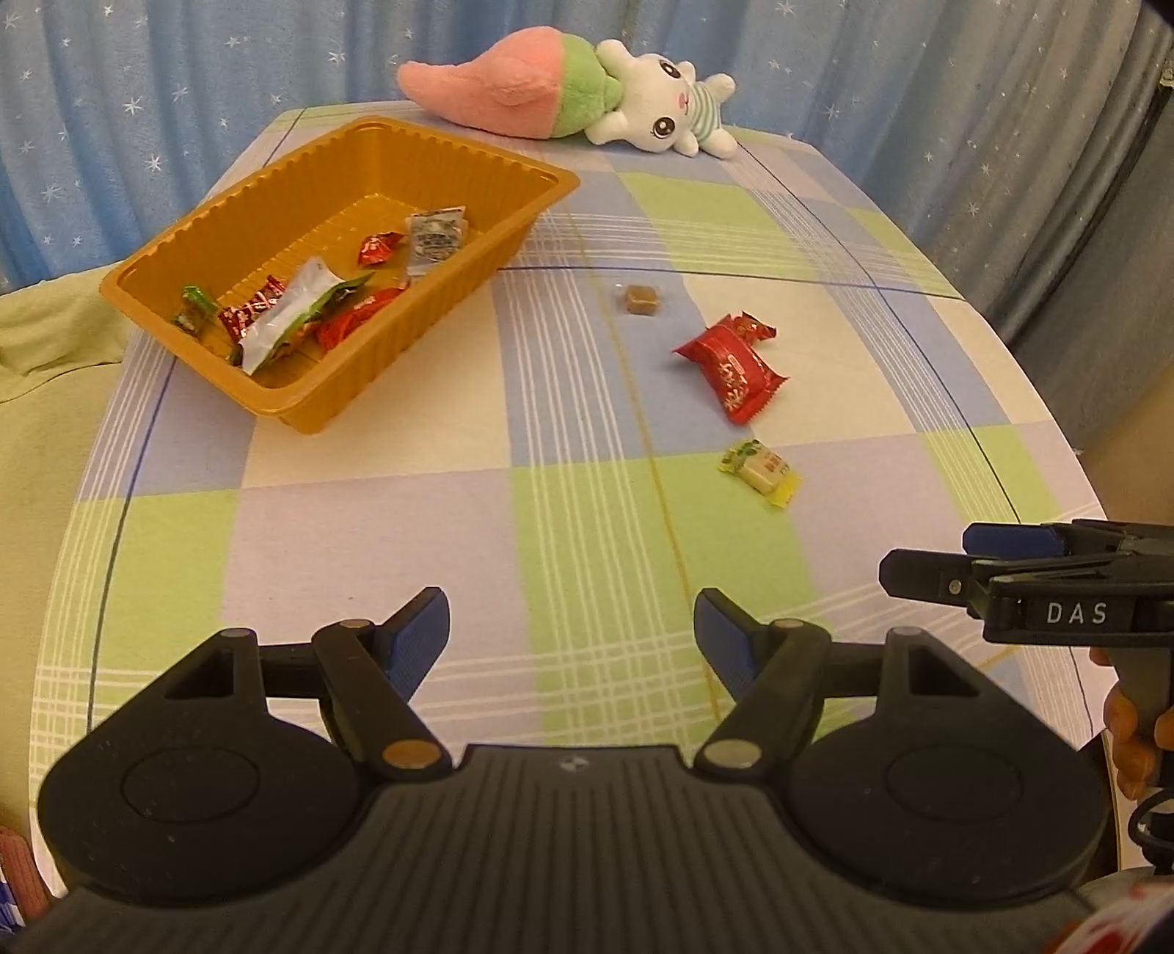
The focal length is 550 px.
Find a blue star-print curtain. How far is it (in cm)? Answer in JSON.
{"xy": [184, 89], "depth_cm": 50.4}
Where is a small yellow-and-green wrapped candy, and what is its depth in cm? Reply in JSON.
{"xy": [761, 472], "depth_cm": 28.8}
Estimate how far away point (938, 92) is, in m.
0.647
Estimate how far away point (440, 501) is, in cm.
26.3
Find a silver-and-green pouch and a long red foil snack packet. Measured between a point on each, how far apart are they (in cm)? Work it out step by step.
Silver-and-green pouch: at (294, 312), depth ~ 29.0 cm
Long red foil snack packet: at (731, 368), depth ~ 31.2 cm
Gap across the image ~ 26.3 cm
Depth gap = 31.2 - 29.0 = 2.2 cm
Total distance = sqrt(gap across the image**2 + depth gap**2) = sqrt(26.3**2 + 2.2**2) = 26.4 cm
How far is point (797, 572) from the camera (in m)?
0.267
